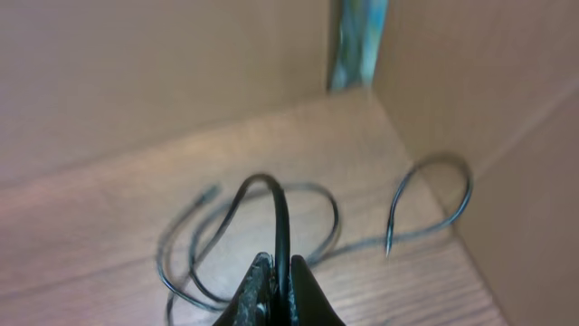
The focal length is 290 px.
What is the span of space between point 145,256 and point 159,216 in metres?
0.052

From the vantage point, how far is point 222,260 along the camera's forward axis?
0.352 meters

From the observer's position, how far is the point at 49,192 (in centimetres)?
42.3

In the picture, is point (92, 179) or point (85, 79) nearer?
point (85, 79)

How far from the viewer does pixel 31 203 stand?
1.367 feet

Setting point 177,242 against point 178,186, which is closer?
point 177,242

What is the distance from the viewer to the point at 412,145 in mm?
392

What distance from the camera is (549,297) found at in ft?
0.789

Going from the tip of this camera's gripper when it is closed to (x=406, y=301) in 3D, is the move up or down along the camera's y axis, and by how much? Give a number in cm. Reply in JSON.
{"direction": "down", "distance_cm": 11.5}

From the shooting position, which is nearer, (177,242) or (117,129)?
(177,242)

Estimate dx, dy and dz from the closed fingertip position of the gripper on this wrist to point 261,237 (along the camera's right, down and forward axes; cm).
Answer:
(-3.1, 5.9, 26.6)

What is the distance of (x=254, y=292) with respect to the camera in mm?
67

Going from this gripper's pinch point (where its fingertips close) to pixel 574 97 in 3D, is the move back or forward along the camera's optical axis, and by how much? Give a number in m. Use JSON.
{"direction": "forward", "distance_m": 0.082}

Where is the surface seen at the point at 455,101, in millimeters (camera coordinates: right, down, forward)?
(166, -58, 286)

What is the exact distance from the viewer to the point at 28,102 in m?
0.336

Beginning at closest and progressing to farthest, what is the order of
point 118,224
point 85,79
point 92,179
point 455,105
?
point 455,105 → point 85,79 → point 118,224 → point 92,179

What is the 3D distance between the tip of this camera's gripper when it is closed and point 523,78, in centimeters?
22.3

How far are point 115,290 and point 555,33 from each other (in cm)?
46.6

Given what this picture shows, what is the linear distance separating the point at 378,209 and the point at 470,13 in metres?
0.225

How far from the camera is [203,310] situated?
1.072 ft

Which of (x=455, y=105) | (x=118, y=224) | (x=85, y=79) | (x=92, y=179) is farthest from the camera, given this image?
(x=92, y=179)

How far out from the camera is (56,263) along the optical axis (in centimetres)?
37.0

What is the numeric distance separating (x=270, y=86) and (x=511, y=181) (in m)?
0.302

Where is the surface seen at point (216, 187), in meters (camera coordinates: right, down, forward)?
(-0.096, 0.036, 0.400)

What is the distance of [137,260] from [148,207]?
6.9cm

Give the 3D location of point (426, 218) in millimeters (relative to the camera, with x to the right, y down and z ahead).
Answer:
(170, 69, 355)

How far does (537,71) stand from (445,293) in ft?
0.769
